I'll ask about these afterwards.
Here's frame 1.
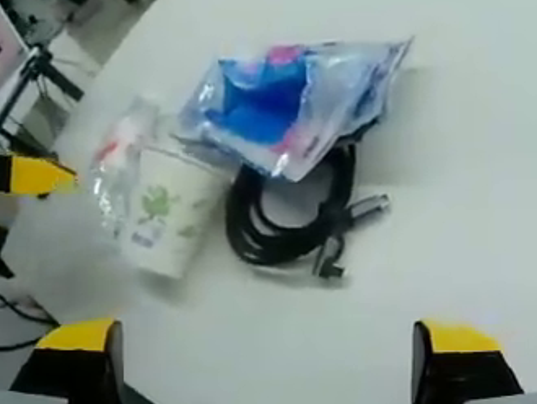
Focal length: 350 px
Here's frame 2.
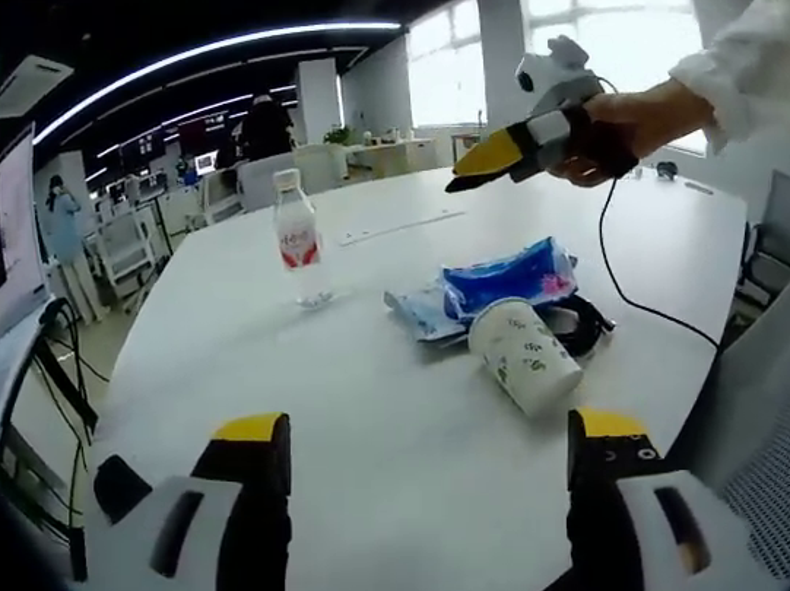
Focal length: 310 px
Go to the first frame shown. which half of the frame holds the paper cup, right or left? left
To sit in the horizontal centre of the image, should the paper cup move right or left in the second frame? left
